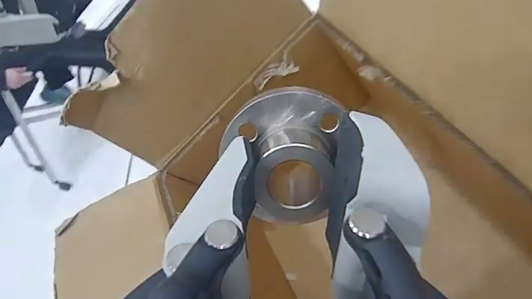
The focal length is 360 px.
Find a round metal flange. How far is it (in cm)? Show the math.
Location: (289, 125)
Edges: (265, 219), (291, 87)
Span in pixels = √((291 − 265)² + (219 − 87)²) = 135 px
True span ≈ 4.8 cm
Depth = focal length × true span / span in pixels = 360 × 4.8 / 135 = 12.8 cm
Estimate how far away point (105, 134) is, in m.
0.335
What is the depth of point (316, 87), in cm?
39.9
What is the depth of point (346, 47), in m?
0.309
